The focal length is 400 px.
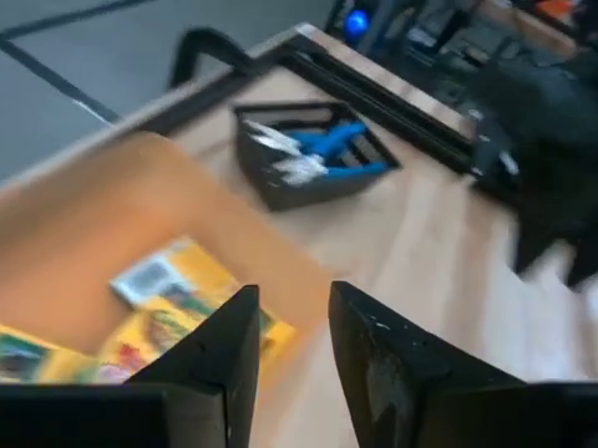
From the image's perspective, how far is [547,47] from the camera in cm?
147.6

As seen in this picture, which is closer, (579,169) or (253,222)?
(579,169)

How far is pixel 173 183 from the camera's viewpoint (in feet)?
1.090

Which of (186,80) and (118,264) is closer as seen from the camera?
(118,264)

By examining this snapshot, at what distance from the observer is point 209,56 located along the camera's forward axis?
50.9 centimetres

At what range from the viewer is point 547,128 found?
0.558 ft

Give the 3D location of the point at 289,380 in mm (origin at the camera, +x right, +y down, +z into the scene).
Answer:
(-8, 115, 295)

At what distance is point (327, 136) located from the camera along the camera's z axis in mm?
432

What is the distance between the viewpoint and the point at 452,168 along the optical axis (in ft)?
1.947

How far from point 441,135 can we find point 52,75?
5.913ft

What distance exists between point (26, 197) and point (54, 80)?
5.982 ft

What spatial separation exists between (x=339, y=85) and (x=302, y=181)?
10.97 inches

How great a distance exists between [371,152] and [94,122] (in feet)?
4.998

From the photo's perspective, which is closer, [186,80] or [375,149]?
[375,149]

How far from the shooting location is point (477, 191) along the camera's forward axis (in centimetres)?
58.5

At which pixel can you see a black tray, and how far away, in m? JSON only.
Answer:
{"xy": [295, 181], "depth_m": 0.374}

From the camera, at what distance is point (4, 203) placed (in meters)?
0.238

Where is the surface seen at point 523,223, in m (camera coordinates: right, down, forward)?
(0.117, 0.000, 0.223)
